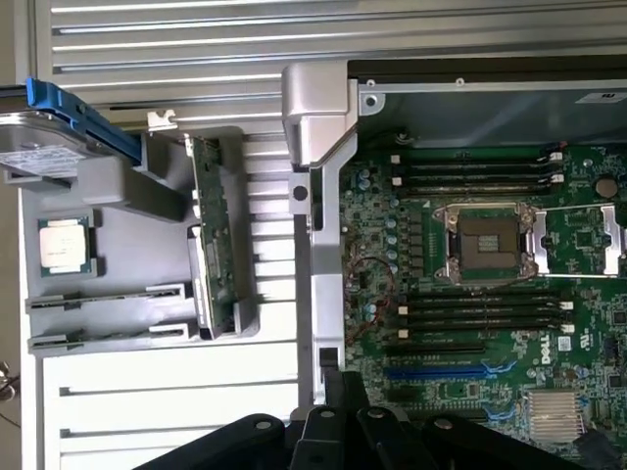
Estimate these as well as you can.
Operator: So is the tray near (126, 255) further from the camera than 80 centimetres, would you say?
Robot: no
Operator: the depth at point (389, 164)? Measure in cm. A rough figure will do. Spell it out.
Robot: thirty-six centimetres
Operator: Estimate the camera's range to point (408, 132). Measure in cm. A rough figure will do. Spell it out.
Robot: thirty-three centimetres
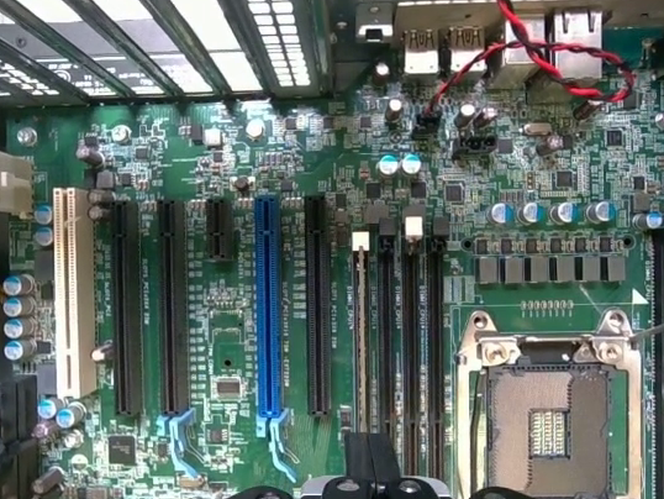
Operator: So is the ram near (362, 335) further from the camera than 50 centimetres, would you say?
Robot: no
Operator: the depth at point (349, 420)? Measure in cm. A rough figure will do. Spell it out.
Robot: twenty centimetres
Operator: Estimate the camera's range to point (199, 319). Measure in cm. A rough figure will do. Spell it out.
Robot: twenty-one centimetres
